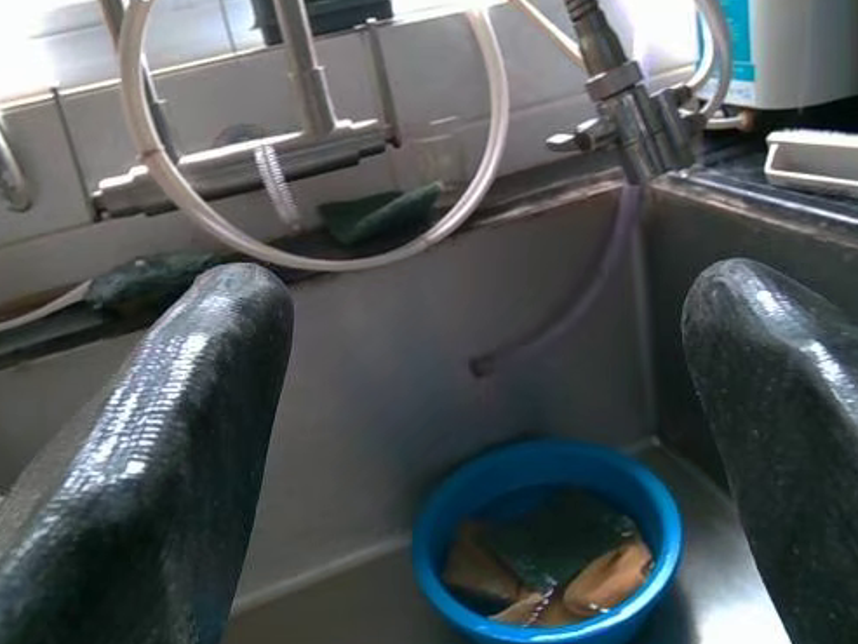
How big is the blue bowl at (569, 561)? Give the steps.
Physical size ≈ 15.3 cm
Edges: (451, 477), (647, 617)
Apparent size = √((647 − 451)² + (617 − 477)²) = 241 px
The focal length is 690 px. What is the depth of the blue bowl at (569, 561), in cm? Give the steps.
Distance from the camera = focal length × physical size / apparent size = 690 × 15.3 / 241 = 43.8 cm
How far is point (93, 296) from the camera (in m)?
0.404
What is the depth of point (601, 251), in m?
0.480
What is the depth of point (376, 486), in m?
0.470
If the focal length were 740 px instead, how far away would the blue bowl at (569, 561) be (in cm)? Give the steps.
Distance from the camera = focal length × physical size / apparent size = 740 × 15.3 / 241 = 47.0 cm
